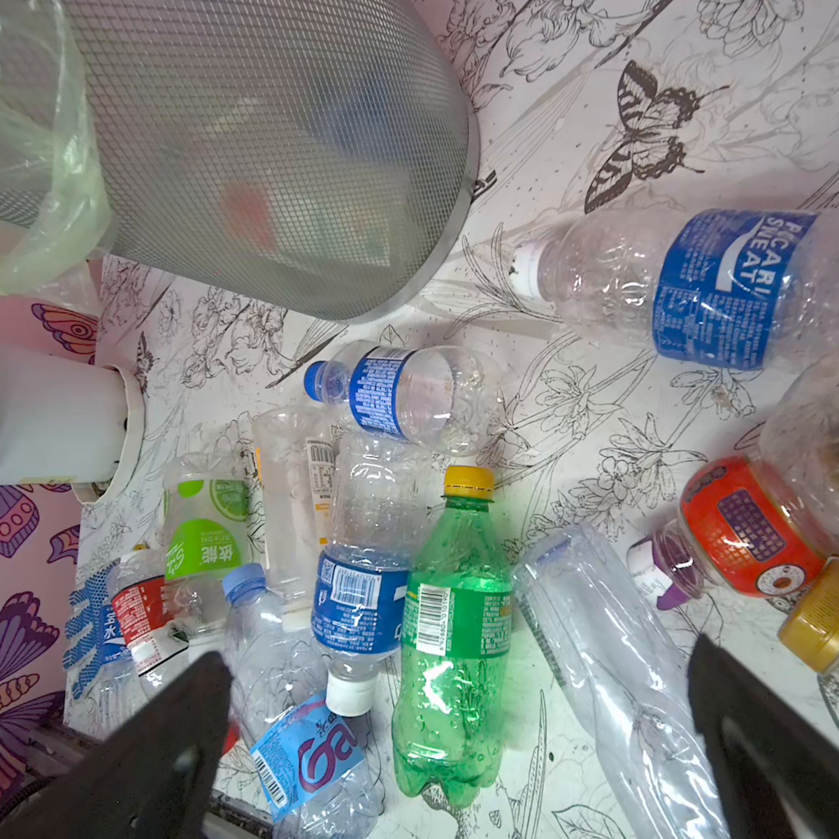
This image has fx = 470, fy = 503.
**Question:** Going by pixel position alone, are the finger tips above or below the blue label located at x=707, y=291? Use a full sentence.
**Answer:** In the image, the finger tips are below the blue label located at x=707, y=291.

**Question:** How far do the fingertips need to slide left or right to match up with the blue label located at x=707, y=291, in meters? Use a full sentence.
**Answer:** Laterally, the blue label located at x=707, y=291 lies away from the gripper tips by 0.104 m right.

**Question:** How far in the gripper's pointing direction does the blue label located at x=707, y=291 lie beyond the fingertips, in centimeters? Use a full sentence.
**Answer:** Measured along the approach axis, the fingertips are short of the blue label located at x=707, y=291 by 13.8 cm.

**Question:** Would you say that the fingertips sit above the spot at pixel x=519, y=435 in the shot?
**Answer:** No.

